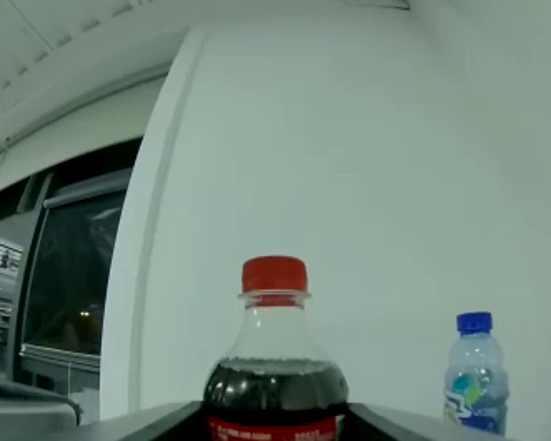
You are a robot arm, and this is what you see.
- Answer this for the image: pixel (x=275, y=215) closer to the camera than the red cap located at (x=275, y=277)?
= no
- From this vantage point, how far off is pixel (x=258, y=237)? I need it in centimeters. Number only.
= 54.2
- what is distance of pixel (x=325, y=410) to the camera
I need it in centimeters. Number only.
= 6.6
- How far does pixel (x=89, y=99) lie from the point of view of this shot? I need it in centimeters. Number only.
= 135.1
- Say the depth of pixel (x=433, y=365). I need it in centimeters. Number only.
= 36.2
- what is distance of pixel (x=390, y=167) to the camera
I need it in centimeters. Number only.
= 57.0
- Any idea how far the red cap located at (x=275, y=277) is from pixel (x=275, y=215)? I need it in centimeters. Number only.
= 46.5
